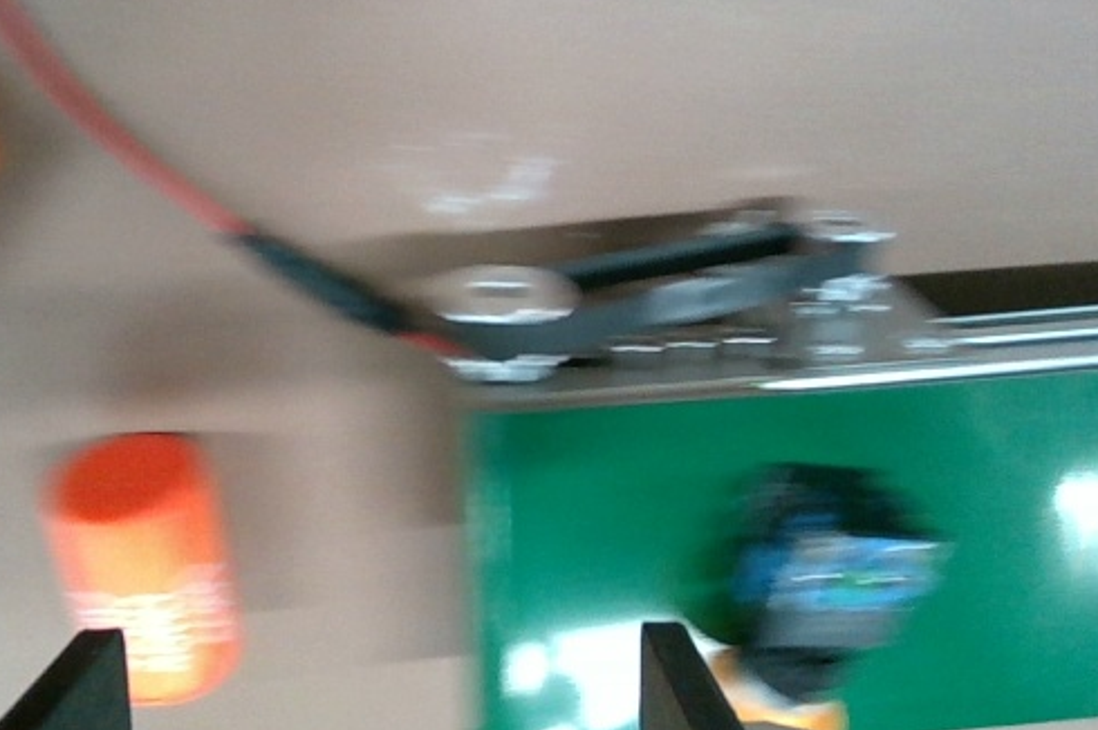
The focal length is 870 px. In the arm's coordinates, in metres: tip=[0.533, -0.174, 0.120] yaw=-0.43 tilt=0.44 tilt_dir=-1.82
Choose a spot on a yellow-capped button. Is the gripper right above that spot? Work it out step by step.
Yellow-capped button: at (816, 583)
Where the gripper would land: (374, 320)
Offset right in the picture: about 0.115 m
Offset up in the picture: about -0.046 m
Picture right, in the arm's axes = (cos(yaw), sin(yaw)) = (cos(-0.43), sin(-0.43)) = (0.909, -0.417)
Picture up, in the arm's axes = (-sin(yaw), cos(yaw)) = (0.417, 0.909)
Move = offset right * picture right + offset up * picture up = 0.115 * (0.909, -0.417) + (-0.046) * (0.417, 0.909) = (0.085, -0.090) m
Target = tip + move = (0.533, -0.174) + (0.085, -0.090) = (0.618, -0.264) m
Distance to move = sqrt(0.085^2 + (-0.090)^2) = 0.124 m
Lined up (within 0.02 m)? 0.124 >= 0.02, so no
